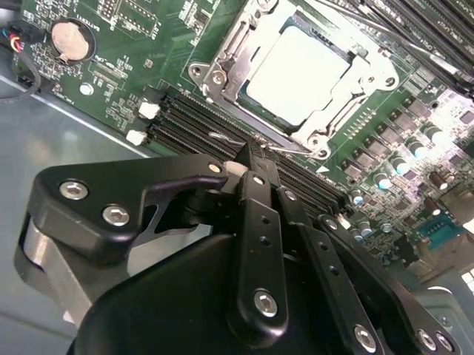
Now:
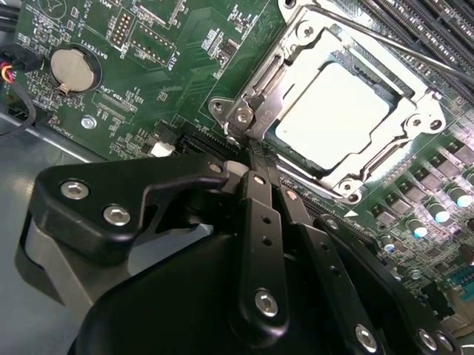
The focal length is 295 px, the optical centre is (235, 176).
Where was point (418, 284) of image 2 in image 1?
[390, 238]
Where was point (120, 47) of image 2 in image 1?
[109, 20]
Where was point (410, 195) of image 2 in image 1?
[372, 149]
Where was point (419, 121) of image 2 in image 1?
[374, 78]
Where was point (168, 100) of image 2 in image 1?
[153, 66]
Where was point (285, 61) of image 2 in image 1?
[250, 26]
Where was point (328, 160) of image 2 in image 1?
[295, 117]
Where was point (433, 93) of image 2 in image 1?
[383, 52]
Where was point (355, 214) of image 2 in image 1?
[327, 169]
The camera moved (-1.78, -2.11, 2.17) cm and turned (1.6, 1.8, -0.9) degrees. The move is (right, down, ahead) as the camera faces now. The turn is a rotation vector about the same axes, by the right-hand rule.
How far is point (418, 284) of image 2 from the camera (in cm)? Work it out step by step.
Match in image 1: (390, 238)
Lens distortion: small
Without the rotation = (390, 238) rotated by (-1.6, -1.8, 0.9) degrees = (378, 248)
Shift in x = 378 - 418 = -40 px
Pixels from centre = 378 - 235 = 143 px
Depth = (focal length * move right - pixels from centre * move ahead) / shift = (295 * (-1.78) - 143 * 2.17) / (-40) = (-525.1 - 310.31) / (-40) = -835.41 / (-40) = 20.9 cm
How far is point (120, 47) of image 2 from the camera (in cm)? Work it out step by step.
Match in image 1: (109, 20)
Lens distortion: small
Without the rotation = (109, 20) rotated by (-1.6, -1.8, 0.9) degrees = (102, 26)
Shift in y = 26 - 47 = -21 px
Pixels from centre = 26 - 176 = -150 px
Depth = (focal length * move down - pixels from centre * move ahead) / shift = (295 * (-2.11) - (-150) * 2.17) / (-21) = (-622.45 - (-325.5)) / (-21) = -296.95 / (-21) = 14.1 cm
